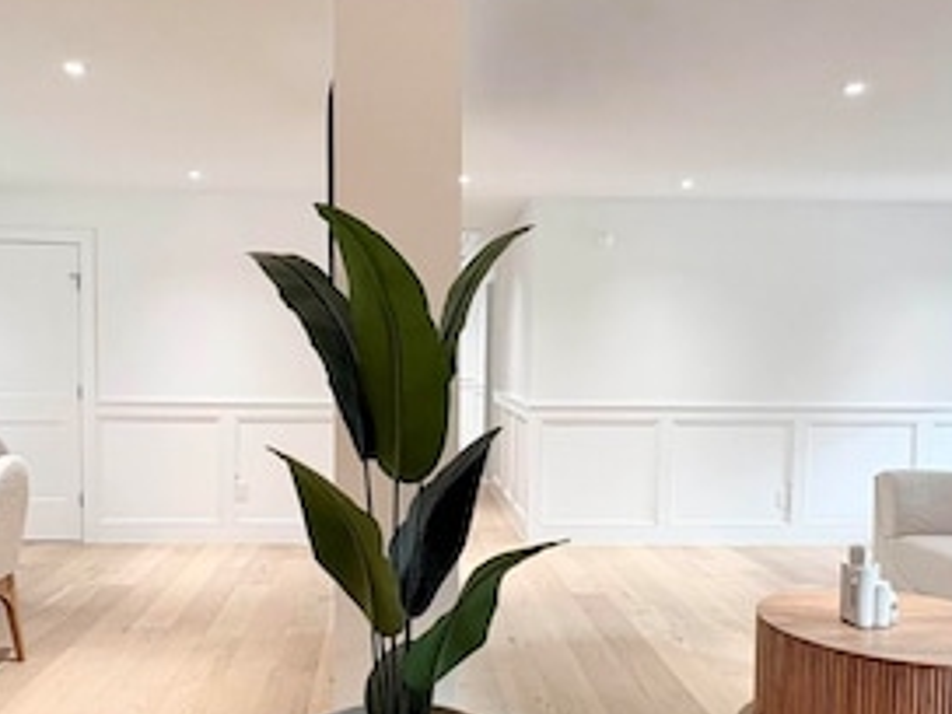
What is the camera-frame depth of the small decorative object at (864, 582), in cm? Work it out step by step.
Opposite edges: (862, 544), (862, 630)
True size across the view: about 28.3 cm
Apparent size = 630 - 544 = 86 px
Focal length: about 900 px
Distance from the camera = focal length * true size / apparent size = 900 * 28.3 / 86 = 296.2 cm
